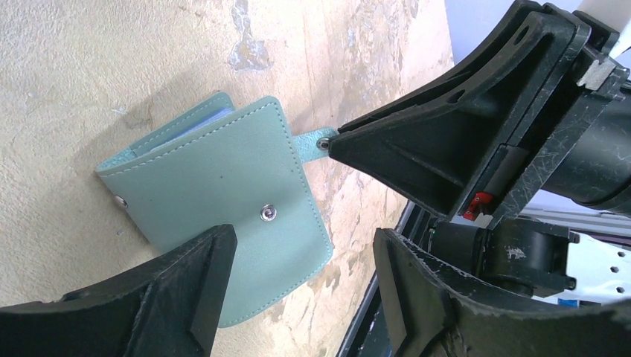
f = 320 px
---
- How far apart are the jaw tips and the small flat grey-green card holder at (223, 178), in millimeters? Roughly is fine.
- 44 millimeters
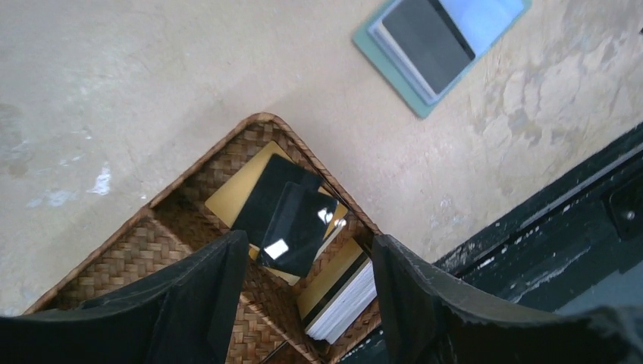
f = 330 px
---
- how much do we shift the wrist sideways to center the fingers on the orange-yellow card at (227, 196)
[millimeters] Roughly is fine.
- 83 millimeters to the left
